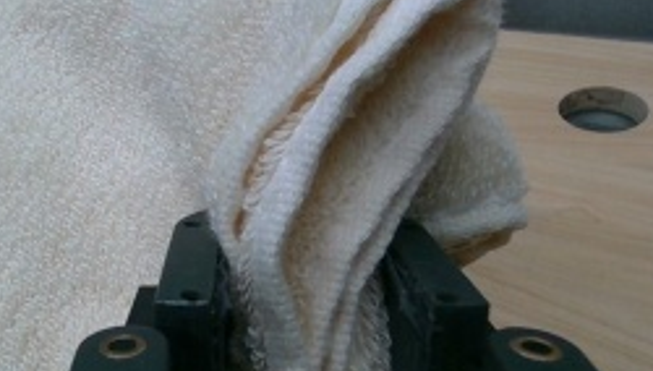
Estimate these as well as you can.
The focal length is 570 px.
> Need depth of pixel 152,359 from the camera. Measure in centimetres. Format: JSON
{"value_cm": 6.3}
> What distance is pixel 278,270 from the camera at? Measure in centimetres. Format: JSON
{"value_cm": 7.5}
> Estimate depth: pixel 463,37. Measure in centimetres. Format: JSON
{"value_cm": 8.2}
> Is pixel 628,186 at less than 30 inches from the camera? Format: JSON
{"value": true}
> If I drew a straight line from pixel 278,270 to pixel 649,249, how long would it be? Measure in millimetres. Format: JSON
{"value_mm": 281}
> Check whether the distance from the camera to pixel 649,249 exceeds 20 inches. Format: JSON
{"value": false}
